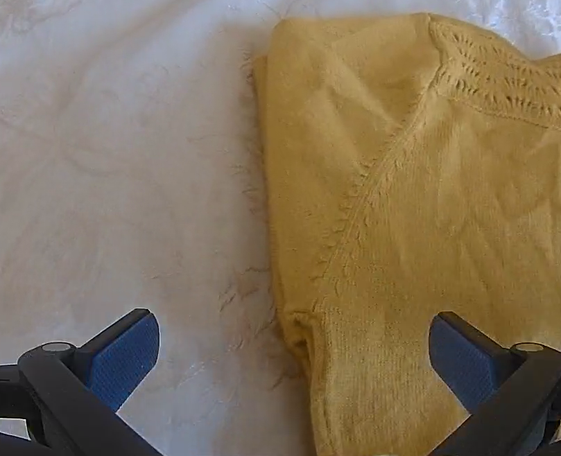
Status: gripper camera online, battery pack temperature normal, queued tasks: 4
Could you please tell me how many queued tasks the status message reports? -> 4 queued tasks
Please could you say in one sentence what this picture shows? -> The picture shows a yellow knitted garment on a pale surface, seen from above between the two fingers of a gripper.
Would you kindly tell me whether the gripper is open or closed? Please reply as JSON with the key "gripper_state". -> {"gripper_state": "open"}
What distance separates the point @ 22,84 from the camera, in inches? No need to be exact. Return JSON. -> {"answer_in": 9}
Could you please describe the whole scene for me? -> A mustard-yellow knitted garment lies on a pale, slightly wrinkled surface that looks like fabric. The garment has a raised diagonal seam and a band of openwork knitting near the top right. Two dark gripper fingers with blue pads reach in from the lower left and lower right.
